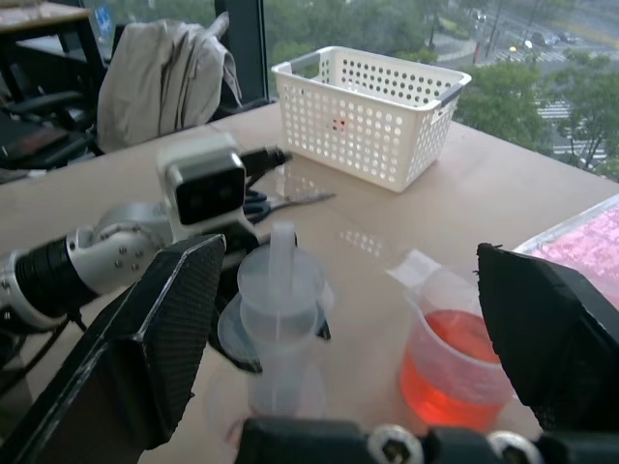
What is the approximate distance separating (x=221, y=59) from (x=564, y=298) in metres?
1.220

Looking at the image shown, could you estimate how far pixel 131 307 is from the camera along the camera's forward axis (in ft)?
0.216

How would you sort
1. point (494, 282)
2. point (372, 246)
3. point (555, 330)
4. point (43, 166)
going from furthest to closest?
point (43, 166) > point (372, 246) > point (494, 282) > point (555, 330)

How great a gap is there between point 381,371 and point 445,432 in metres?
0.284

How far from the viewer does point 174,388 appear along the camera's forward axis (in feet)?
0.235

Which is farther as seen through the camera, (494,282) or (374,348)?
(374,348)

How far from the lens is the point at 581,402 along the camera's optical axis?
64 millimetres

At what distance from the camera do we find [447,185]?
51.4cm

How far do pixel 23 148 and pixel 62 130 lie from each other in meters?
0.105

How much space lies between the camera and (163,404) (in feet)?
0.225

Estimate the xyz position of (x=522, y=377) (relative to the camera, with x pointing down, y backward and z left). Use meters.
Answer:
(0.030, -0.078, -0.045)

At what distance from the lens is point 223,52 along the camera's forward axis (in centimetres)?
113.9

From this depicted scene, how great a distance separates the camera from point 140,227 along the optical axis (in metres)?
0.283

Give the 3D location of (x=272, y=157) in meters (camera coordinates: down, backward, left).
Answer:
(-0.051, -0.260, 0.021)

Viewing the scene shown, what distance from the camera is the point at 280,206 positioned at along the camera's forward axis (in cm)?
49.6

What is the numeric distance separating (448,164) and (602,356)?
53.7 cm

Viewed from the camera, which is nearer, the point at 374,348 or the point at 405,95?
the point at 374,348
